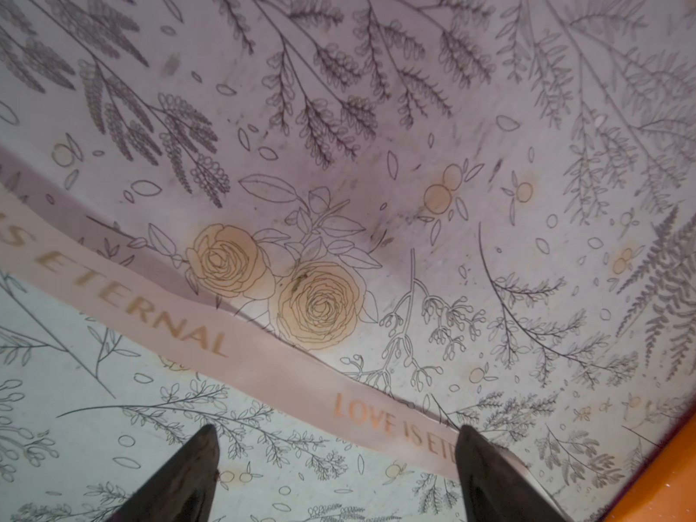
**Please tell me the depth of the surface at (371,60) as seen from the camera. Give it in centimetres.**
roughly 10.4 cm

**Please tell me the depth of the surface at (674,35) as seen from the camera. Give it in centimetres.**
roughly 13.1 cm

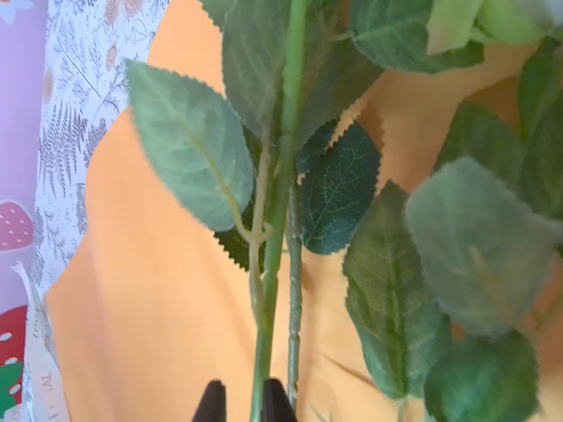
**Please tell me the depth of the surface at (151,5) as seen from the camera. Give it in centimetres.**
roughly 24.5 cm

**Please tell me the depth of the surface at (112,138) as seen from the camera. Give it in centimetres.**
roughly 25.9 cm

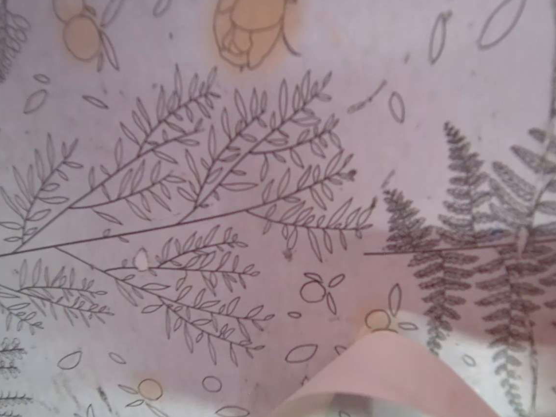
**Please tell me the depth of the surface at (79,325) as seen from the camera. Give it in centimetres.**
roughly 10.8 cm

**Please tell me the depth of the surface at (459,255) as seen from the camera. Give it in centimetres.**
roughly 8.0 cm

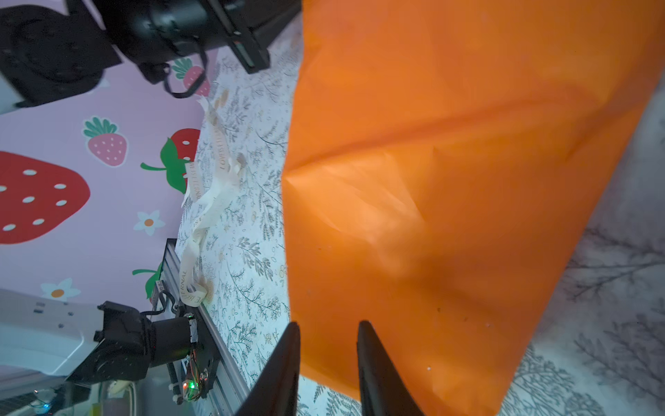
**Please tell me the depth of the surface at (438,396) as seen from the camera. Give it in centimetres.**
roughly 12.0 cm

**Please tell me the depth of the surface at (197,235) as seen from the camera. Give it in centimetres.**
roughly 45.0 cm

